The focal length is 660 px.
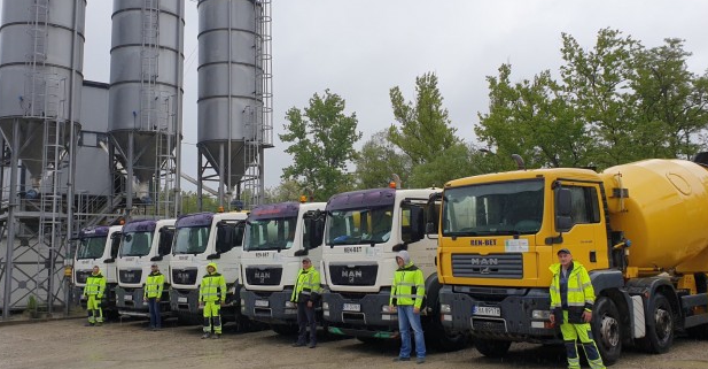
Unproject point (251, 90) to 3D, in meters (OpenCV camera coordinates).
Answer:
(-4.34, -4.00, 28.11)

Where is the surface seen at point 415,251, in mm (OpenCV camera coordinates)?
(1101, 1183, 11855)

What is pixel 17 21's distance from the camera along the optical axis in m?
22.7

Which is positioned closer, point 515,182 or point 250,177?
point 515,182

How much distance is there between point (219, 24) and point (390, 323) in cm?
2003

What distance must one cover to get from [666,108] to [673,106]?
0.28m

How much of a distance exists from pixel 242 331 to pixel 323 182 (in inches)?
685

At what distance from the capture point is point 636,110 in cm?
2438

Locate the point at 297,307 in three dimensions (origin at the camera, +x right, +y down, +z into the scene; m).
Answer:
(-1.15, 2.51, 13.63)

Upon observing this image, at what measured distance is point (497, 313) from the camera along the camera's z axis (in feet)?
31.5

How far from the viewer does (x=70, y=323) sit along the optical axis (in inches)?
828

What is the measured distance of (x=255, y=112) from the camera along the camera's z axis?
28007 millimetres

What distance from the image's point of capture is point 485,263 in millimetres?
9783

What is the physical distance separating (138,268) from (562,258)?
1349 centimetres

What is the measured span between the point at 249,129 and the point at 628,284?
1963cm

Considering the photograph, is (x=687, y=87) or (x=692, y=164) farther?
(x=687, y=87)

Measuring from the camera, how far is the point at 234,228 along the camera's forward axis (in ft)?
54.7

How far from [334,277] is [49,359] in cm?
591

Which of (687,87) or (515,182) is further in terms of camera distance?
(687,87)

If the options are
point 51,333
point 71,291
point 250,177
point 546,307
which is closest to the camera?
point 546,307

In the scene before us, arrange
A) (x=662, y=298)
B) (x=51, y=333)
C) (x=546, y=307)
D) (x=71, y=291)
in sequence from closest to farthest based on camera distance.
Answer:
(x=546, y=307) → (x=662, y=298) → (x=51, y=333) → (x=71, y=291)

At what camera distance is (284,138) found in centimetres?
3456

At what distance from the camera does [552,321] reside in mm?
9099
